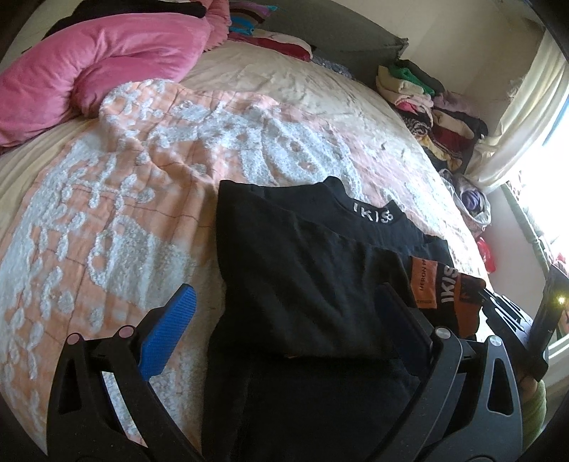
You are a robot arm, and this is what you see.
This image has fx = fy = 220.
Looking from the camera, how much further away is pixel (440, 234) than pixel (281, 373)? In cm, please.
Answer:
Pixel (440, 234) is 24.4 centimetres farther back.
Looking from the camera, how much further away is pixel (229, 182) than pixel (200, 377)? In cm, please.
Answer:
Pixel (229, 182) is 9.1 centimetres farther back.
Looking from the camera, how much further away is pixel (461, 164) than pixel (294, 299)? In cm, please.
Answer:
Pixel (461, 164) is 113.6 centimetres farther back.
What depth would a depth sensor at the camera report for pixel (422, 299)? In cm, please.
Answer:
Maybe 21.4 centimetres.
